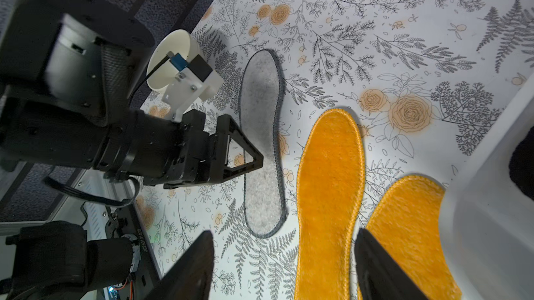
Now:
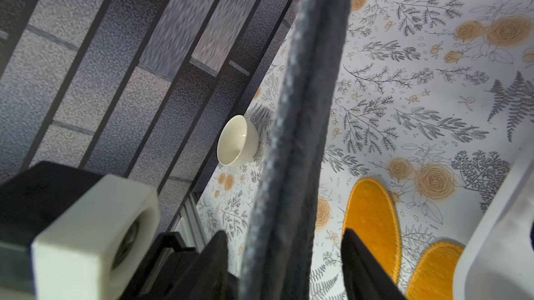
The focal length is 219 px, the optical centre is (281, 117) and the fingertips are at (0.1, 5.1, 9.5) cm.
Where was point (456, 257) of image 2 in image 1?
[426, 190]
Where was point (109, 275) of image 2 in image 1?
out of view
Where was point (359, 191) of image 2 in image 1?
[324, 123]
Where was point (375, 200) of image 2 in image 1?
[341, 134]
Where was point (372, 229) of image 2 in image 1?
[334, 164]
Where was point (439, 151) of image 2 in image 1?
[419, 81]
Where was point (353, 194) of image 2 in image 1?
[315, 127]
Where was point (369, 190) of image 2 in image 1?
[336, 122]
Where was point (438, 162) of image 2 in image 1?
[416, 94]
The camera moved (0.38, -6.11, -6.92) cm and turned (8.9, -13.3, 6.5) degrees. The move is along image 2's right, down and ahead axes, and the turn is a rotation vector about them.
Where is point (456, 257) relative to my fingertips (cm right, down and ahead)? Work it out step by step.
In image 1: (426, 190)
Lens distortion: small
Without the rotation = (426, 190) rotated by (-8.9, 13.3, -6.5) degrees = (543, 227)
Disparity in x = 543 − 456 = 87 px
Pixels from centre = 543 − 281 = 262 px
Depth = (focal length × move right − pixels from centre × move ahead) ÷ disparity = (219 × 0.38 − 262 × (-6.92)) ÷ 87 = (83.22 − (-1813.04)) ÷ 87 = 1896.26 ÷ 87 = 21.8 cm
Right of the camera ≈ 17.4 cm
Down from the camera ≈ 13.1 cm
Offset = (right, down, depth) − fingertips = (17.4, 13.1, 21.8) − (0.1, 5.1, 9.5) = (17.3, 8.0, 12.3) cm
Between the fingers? no
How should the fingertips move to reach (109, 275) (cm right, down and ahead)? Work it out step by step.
In image 1: out of view, so can't triangulate
Estimated depth ≈ 7.7 cm
Right of the camera ≈ -6.1 cm
Down from the camera ≈ 5.2 cm
Offset = (right, down, depth) − fingertips = (-6.1, 5.2, 7.7) − (0.1, 5.1, 9.5) = (-6.2, 0.1, -1.8) cm
Between the fingers? no
